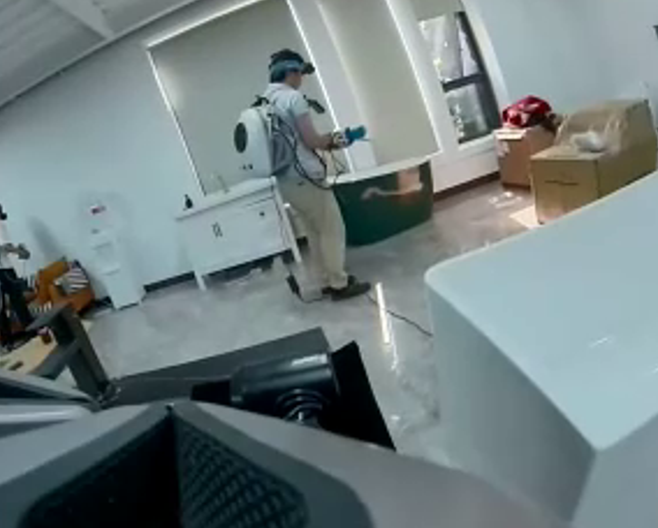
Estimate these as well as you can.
From this vantage point, how far off is pixel (300, 299), in metres? Digits only. -> 2.57
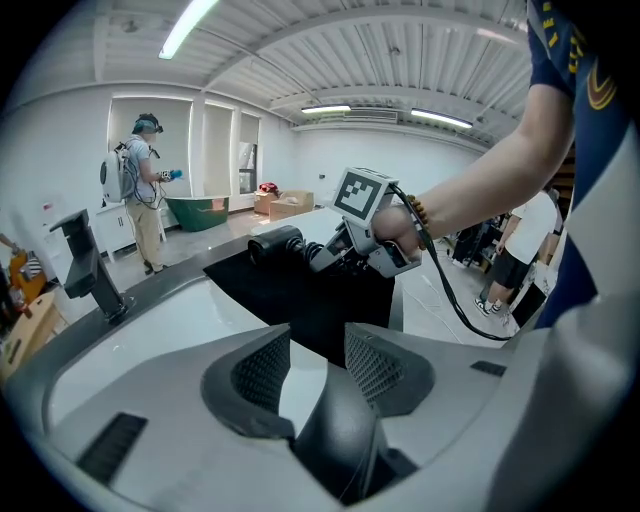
From this vantage point, how far off is pixel (245, 159), in metres? Digits only. -> 3.57
